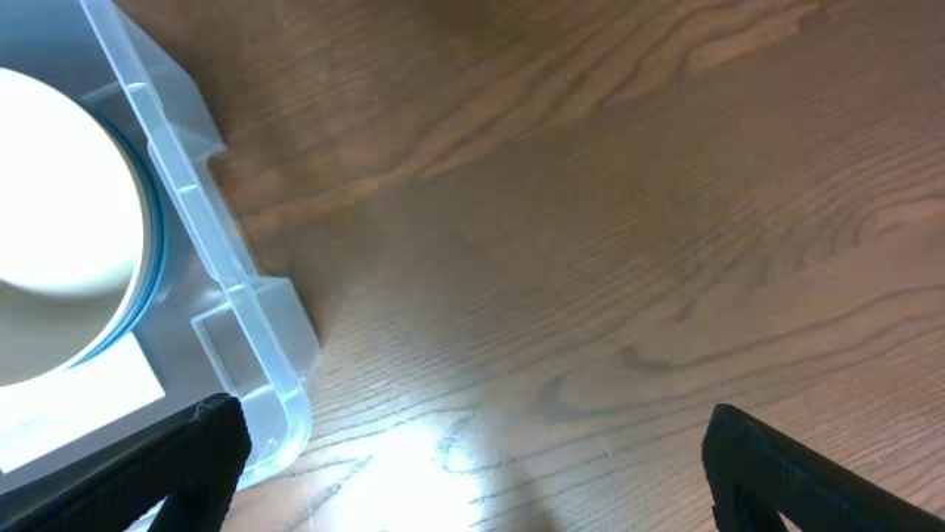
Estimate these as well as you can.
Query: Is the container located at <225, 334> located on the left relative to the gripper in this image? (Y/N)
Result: Y.
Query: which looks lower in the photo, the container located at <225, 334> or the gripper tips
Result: The gripper tips.
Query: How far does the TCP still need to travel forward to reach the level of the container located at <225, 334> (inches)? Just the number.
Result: 9
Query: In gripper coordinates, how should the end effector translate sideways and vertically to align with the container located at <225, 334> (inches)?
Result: 7 left, 5 down
